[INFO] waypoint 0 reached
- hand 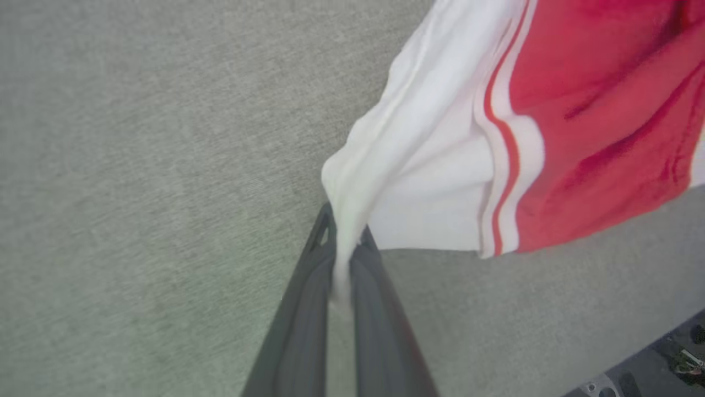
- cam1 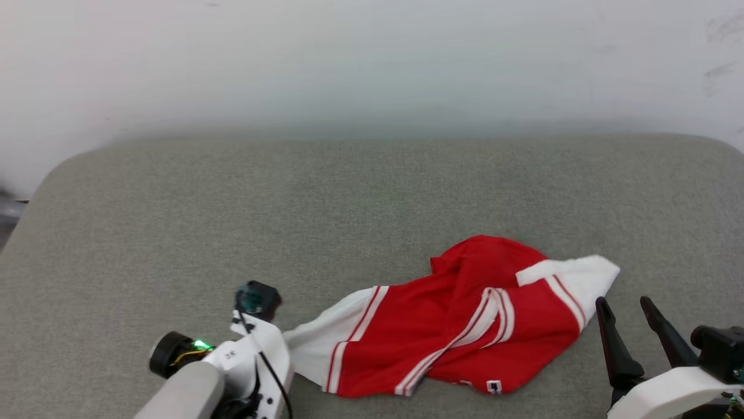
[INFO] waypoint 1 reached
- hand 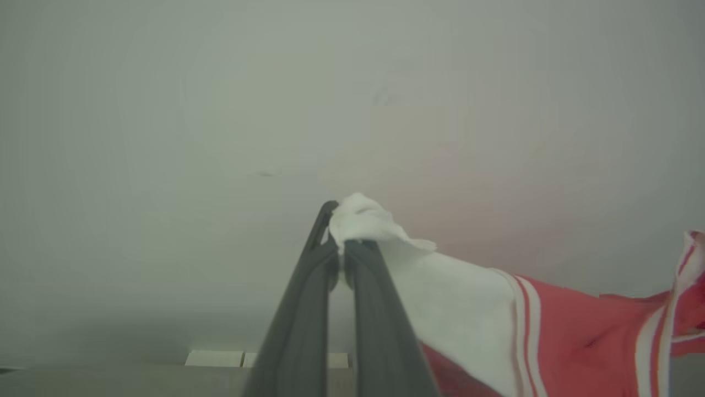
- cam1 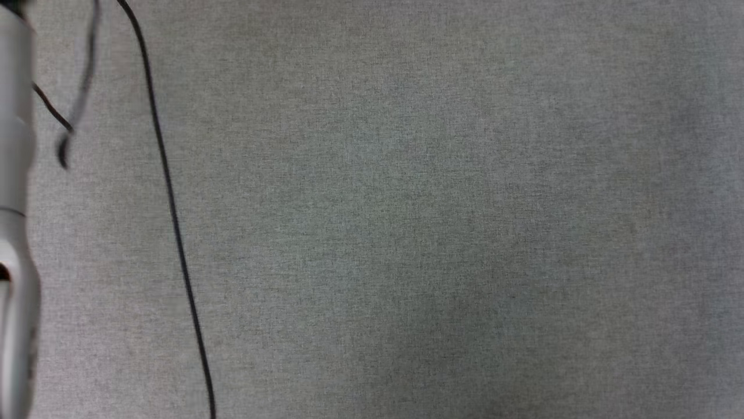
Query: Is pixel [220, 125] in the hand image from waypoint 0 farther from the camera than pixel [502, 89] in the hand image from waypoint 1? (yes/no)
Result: no
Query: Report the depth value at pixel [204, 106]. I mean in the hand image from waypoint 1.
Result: 25.7 cm
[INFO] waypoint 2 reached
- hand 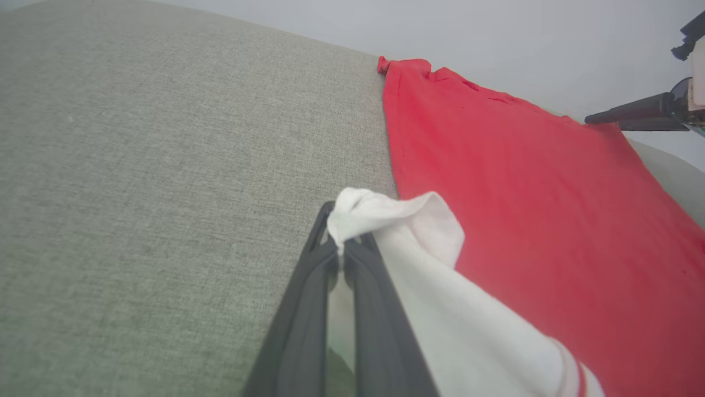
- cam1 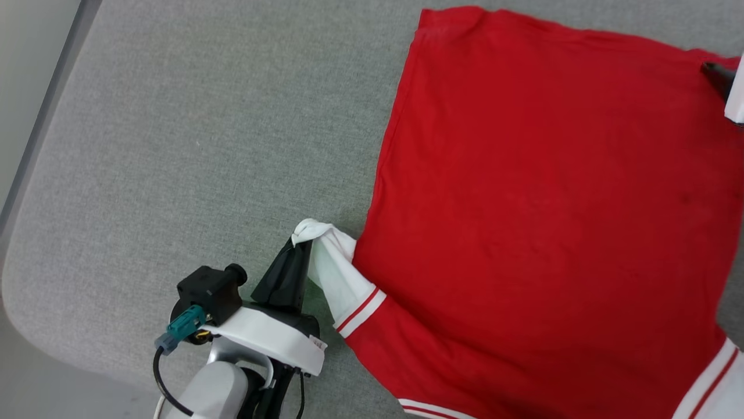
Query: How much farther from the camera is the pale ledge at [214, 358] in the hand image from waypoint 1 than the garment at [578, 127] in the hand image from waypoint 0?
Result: 33.7 cm
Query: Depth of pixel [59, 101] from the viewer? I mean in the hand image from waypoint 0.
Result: 12.4 cm
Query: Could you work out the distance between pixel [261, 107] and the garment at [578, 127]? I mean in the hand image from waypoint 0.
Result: 13.8 cm
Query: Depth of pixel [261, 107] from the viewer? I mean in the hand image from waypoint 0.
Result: 12.2 cm
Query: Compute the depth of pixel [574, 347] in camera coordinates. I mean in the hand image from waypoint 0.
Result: 12.6 cm
